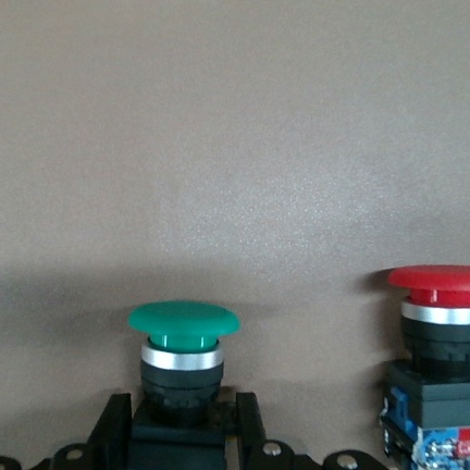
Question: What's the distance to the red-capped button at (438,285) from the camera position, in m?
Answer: Roughly 0.142 meters.

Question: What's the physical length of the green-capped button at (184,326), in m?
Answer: Around 0.036 meters long.

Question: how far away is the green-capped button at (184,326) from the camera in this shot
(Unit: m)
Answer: About 0.134 meters.

